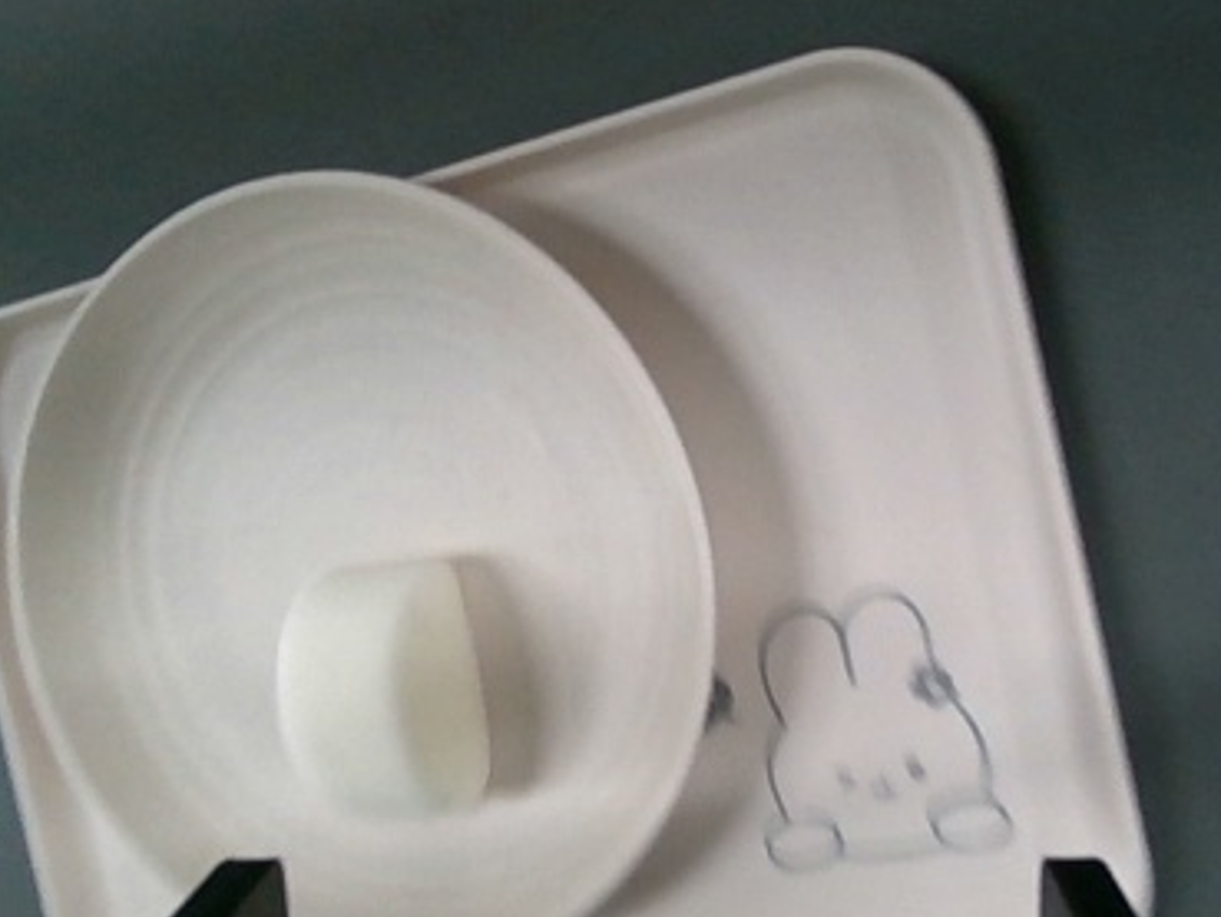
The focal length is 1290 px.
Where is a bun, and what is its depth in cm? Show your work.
Location: (402, 690)
Edges: (360, 567), (398, 819)
Apparent size = √((398 - 360)² + (819 - 567)²) = 255 px
Real size ≈ 6.2 cm
Depth = focal length · real size / apparent size = 1290 · 6.2 / 255 = 31.4 cm
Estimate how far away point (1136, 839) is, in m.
0.28
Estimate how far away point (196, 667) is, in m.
0.35
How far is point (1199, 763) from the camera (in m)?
0.28
